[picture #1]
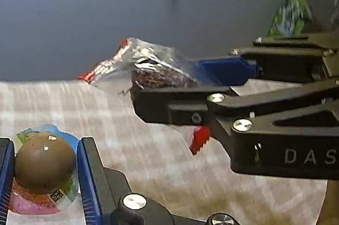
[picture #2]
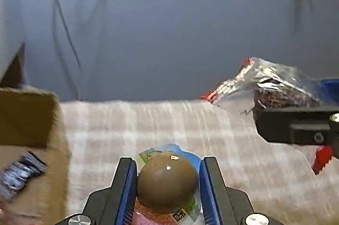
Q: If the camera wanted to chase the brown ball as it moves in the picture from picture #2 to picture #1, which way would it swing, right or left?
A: left
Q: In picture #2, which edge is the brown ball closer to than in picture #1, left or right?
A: right
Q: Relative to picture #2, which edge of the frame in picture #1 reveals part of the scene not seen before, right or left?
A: right
